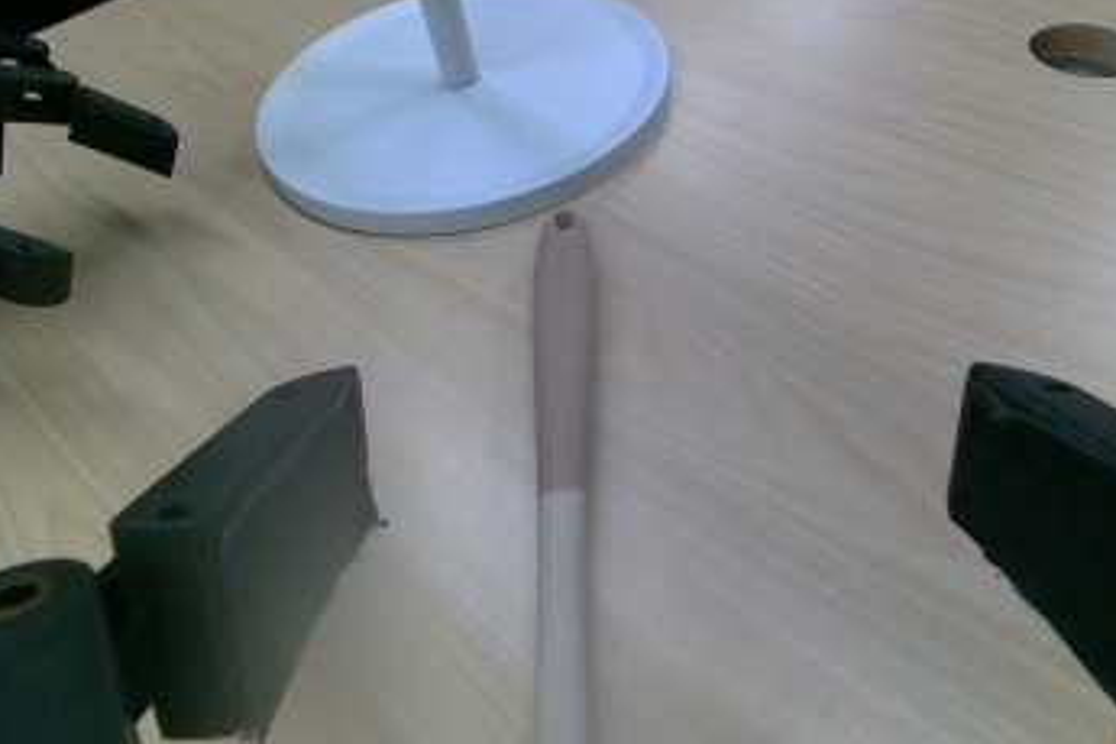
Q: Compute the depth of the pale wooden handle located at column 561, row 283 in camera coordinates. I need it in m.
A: I'd estimate 0.263 metres.
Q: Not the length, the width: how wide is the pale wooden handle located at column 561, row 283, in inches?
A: Looks like 0.8 inches.
